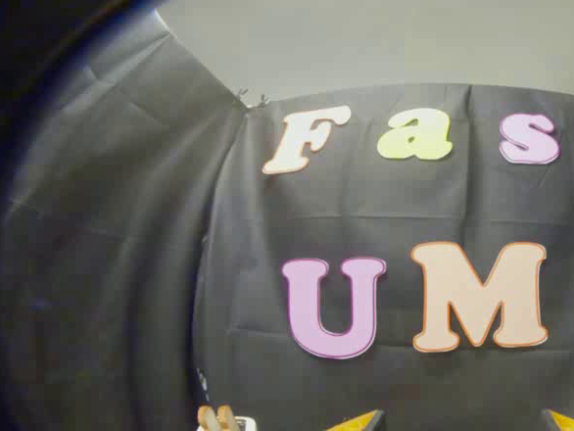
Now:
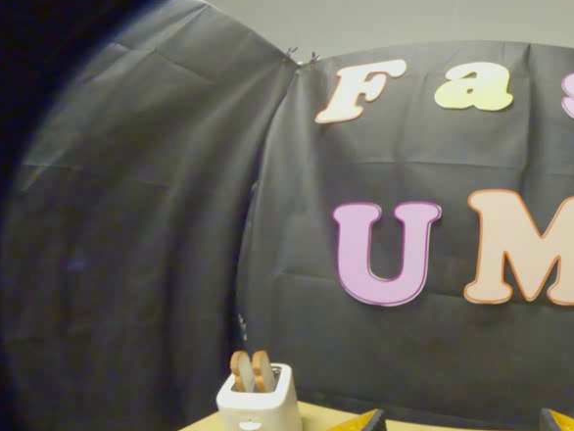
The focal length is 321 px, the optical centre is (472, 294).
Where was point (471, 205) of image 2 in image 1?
[414, 258]
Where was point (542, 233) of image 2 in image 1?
[483, 281]
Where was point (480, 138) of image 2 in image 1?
[421, 189]
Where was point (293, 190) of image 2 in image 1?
[243, 244]
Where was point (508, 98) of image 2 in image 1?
[448, 146]
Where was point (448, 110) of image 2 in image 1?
[390, 160]
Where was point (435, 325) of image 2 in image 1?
[388, 375]
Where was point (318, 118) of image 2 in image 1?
[265, 168]
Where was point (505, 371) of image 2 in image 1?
[461, 414]
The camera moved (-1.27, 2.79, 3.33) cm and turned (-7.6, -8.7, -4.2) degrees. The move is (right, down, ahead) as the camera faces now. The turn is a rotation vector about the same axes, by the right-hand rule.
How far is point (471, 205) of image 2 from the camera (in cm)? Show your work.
In image 1: (414, 258)
Lens distortion: too large to triangulate
Depth by eye ≈ 75.7 cm
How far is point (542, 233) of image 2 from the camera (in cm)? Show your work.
In image 1: (483, 281)
Lens distortion: too large to triangulate
Depth by eye ≈ 75.3 cm
